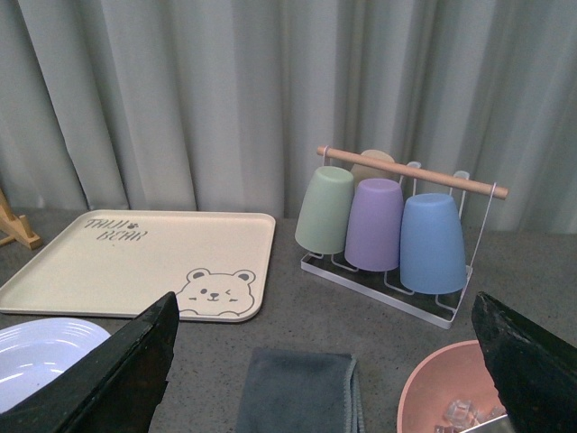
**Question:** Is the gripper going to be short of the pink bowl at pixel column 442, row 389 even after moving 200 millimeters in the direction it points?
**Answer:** No

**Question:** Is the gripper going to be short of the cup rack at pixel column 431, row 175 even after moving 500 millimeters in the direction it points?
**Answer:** No

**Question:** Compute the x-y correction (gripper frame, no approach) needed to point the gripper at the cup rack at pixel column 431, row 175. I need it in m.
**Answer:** 0.169 meters to the right; 0.105 meters down

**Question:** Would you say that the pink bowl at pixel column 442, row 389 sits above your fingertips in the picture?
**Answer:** No

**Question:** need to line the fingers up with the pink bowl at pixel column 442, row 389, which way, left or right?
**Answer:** Right

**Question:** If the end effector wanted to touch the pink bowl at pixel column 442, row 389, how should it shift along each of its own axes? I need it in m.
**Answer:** 0.126 meters to the right; 0.215 meters down; 0.122 meters forward

